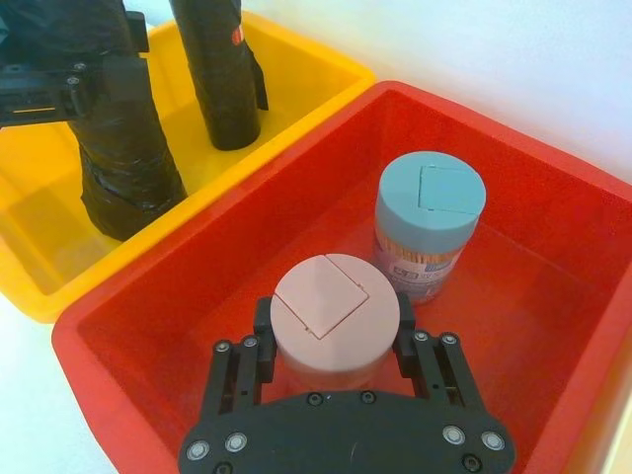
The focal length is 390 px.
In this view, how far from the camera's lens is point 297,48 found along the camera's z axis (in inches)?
11.20

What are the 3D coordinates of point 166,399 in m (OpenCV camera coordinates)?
(-0.079, 0.085, 0.202)

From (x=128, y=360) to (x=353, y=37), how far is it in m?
0.27

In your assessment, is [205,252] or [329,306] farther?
[205,252]

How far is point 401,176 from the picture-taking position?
18.4 cm

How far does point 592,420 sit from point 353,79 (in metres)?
0.23

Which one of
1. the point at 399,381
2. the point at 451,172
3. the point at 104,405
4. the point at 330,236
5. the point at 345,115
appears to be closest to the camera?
the point at 104,405

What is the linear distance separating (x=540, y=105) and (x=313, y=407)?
0.22 m

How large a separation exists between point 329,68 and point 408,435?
0.24 meters

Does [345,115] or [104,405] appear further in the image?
[345,115]

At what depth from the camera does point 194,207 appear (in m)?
0.20

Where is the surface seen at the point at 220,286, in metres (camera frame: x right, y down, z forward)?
(-0.056, 0.029, 0.226)

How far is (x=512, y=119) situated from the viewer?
0.816 ft

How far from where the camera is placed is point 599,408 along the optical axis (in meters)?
0.13

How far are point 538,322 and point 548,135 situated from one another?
4.50 inches

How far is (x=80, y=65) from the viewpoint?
0.547ft

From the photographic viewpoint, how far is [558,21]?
0.655 ft

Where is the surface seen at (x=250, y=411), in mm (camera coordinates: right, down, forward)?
(-19, 50, 111)

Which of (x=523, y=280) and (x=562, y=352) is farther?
(x=523, y=280)

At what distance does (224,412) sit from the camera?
12.6 cm

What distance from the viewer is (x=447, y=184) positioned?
0.18 m

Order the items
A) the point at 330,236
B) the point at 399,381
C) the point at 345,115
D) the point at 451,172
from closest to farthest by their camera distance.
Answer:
the point at 451,172 → the point at 399,381 → the point at 345,115 → the point at 330,236

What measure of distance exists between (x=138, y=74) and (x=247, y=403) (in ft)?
0.50
